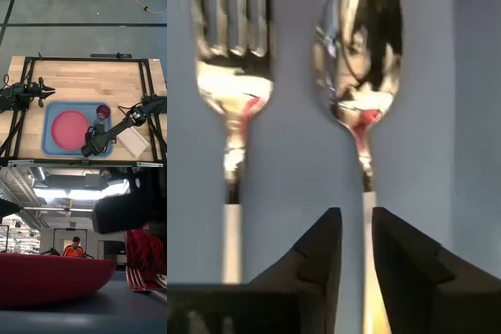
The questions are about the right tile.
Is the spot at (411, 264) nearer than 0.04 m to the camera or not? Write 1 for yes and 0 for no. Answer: 0
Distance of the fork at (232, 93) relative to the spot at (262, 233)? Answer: 0.053 m.
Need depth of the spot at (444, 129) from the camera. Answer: 0.126 m.
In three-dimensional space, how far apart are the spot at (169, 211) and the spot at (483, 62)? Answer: 0.136 m.
